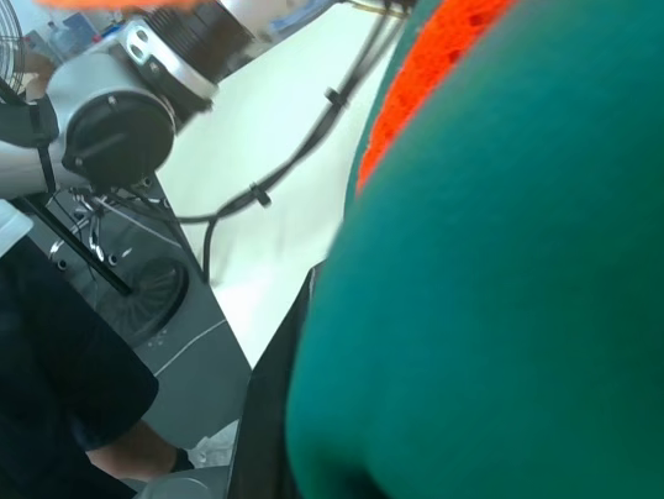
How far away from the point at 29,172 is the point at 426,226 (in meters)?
0.298

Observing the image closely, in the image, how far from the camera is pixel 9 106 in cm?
27.9

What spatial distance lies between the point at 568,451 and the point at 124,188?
0.301 m

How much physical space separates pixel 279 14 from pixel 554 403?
0.301 meters

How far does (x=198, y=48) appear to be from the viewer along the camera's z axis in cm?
28.6

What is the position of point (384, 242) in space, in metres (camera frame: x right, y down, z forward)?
(0.006, -0.001, 0.056)

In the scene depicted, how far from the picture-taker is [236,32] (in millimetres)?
292

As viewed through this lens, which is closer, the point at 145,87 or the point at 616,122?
the point at 616,122

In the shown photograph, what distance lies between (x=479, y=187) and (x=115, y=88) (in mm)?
276

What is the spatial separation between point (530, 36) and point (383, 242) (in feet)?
0.086

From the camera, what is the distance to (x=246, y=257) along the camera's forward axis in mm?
390

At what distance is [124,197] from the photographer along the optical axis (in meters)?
0.319

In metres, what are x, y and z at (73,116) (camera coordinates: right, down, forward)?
(-0.144, -0.074, 0.270)

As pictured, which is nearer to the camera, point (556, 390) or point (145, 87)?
point (556, 390)

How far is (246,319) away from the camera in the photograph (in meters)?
0.343

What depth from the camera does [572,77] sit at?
46mm

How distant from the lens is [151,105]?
27.8 cm

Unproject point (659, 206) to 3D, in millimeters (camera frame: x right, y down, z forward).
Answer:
(33, -4, 47)

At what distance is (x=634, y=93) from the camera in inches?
1.76

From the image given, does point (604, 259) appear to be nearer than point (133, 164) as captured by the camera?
Yes
